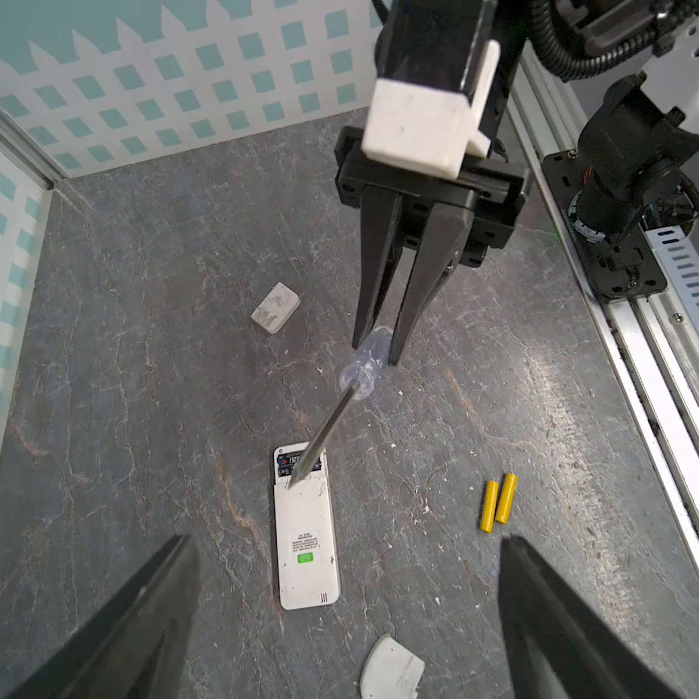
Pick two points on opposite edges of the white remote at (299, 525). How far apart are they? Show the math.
True span ≈ 5.6 cm
Endpoints: (275, 527), (332, 523)
Span in pixels = sqrt((332 - 275)^2 + (527 - 523)^2) = 57 px
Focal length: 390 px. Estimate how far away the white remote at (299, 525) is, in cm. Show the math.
Distance from the camera = focal length * true span / span in pixels = 390 * 5.6 / 57 = 38.3 cm
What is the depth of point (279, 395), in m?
0.45
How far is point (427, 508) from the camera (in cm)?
38.3
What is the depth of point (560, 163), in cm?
49.0
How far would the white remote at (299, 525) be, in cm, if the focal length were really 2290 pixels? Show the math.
Distance from the camera = focal length * true span / span in pixels = 2290 * 5.6 / 57 = 225.0 cm
